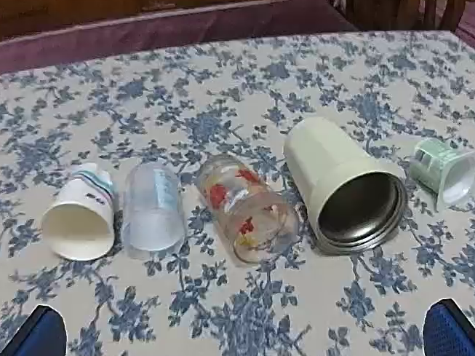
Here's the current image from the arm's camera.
the small white cup at (78, 223) camera depth: 39 cm
the small white cup at (78, 223) grip opening: 6 cm
